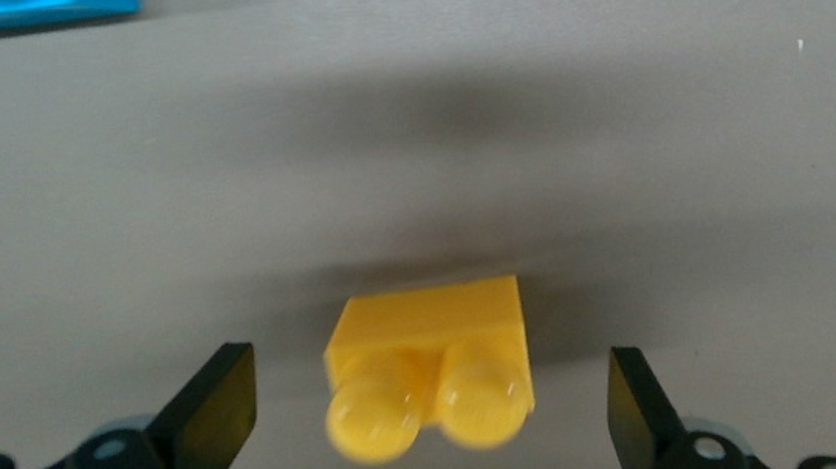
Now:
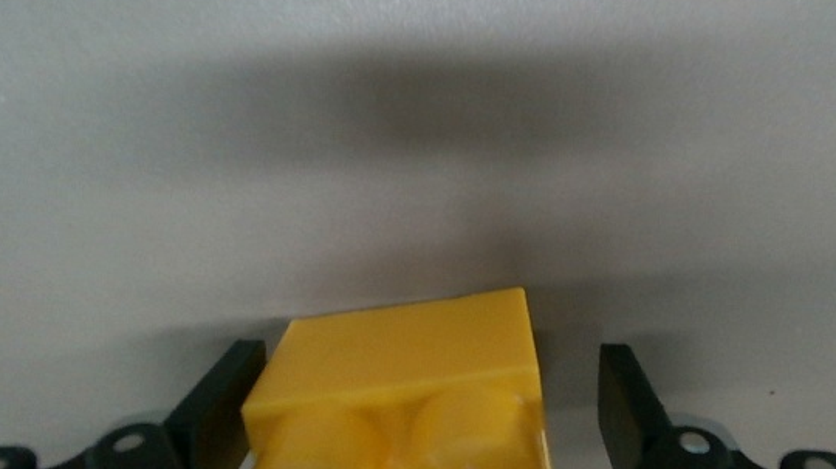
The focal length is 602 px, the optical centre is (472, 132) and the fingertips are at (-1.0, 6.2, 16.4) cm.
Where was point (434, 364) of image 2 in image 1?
[453, 323]
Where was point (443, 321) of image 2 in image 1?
[458, 297]
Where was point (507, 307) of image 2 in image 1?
[503, 288]
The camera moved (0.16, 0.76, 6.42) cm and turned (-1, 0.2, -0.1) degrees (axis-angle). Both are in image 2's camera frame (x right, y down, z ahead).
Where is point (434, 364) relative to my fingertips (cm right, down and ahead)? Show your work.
Match in image 1: (453, 323)
Lens distortion: small
With the camera's turn undone = (453, 323) rotated by (1, -0.2, 0.1) degrees = (451, 311)
Parallax in y = 311 - 364 = -53 px
Pixels from centre = 311 - 132 = 179 px
Depth = (focal length * move down - pixels from centre * move ahead) / parallax = (602 * 0.76 - 179 * 6.42) / (-53) = (457.52 - 1149.18) / (-53) = -691.66 / (-53) = 13.1 cm
Right of the camera = (x - centre x) * depth / focal length = (434 - 472) * 13.1 / 602 = -0.8 cm
Down from the camera = (y - centre y) * depth / focal length = (364 - 132) * 13.1 / 602 = 5.0 cm
From the fingertips = (right, down, depth) - fingertips = (-0.8, 5.0, 13.1) - (-1.0, 6.2, 16.4) = (0.2, -1.2, -3.3) cm
Between the fingers? maybe
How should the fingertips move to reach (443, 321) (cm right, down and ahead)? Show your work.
Match in image 1: (458, 297)
Lens distortion: small
With the camera's turn undone = (458, 297) rotated by (1, -0.2, 0.1) degrees = (456, 286)
Parallax in y = 286 - 321 = -35 px
Pixels from centre = 286 - 132 = 154 px
Depth = (focal length * move down - pixels from centre * move ahead) / parallax = (602 * 0.76 - 154 * 6.42) / (-35) = (457.52 - 988.68) / (-35) = -531.16 / (-35) = 15.2 cm
Right of the camera = (x - centre x) * depth / focal length = (443 - 472) * 15.2 / 602 = -0.7 cm
Down from the camera = (y - centre y) * depth / focal length = (321 - 132) * 15.2 / 602 = 4.8 cm
From the fingertips = (right, down, depth) - fingertips = (-0.7, 4.8, 15.2) - (-1.0, 6.2, 16.4) = (0.3, -1.4, -1.2) cm
Between the fingers? maybe
